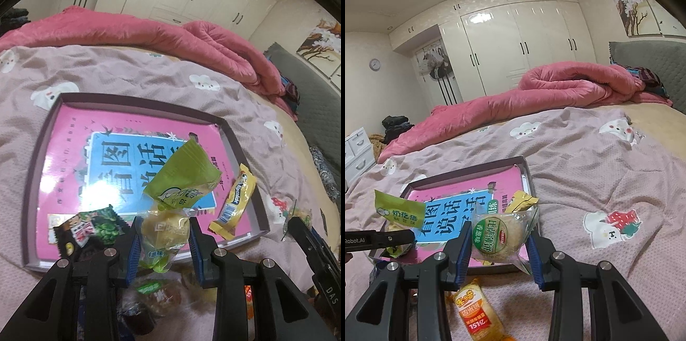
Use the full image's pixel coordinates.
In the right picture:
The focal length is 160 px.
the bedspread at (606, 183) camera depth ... 25.0 cm
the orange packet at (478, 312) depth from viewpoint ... 11.0 cm
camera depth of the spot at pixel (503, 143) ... 44.1 cm
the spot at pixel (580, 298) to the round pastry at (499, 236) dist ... 6.6 cm
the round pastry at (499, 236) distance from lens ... 9.9 cm
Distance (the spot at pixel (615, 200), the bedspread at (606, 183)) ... 3.5 cm
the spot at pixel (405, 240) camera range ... 14.4 cm
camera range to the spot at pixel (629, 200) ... 20.9 cm
